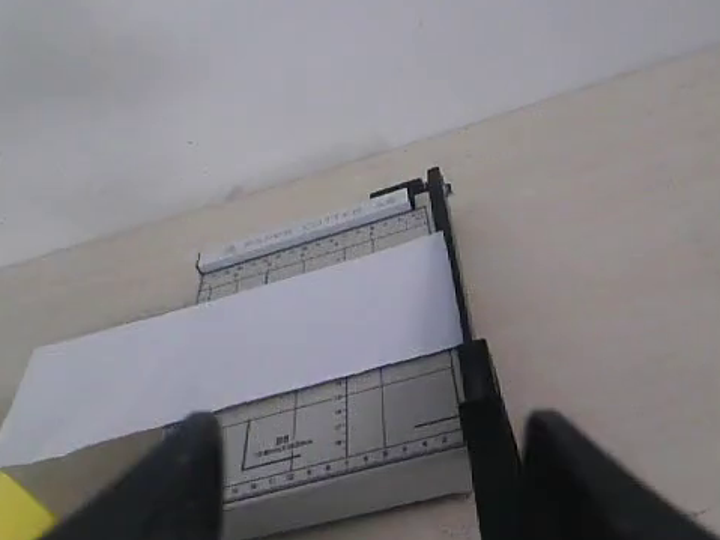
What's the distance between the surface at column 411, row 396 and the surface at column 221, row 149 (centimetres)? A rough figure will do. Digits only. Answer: 38
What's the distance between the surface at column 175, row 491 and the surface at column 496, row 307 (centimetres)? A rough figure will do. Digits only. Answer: 39
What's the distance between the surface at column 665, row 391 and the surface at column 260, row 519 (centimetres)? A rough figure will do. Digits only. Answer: 22
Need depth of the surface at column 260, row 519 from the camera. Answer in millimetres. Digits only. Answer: 382
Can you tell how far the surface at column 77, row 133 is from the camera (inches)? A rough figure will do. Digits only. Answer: 26
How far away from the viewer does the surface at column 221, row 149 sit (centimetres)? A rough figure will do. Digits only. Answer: 68
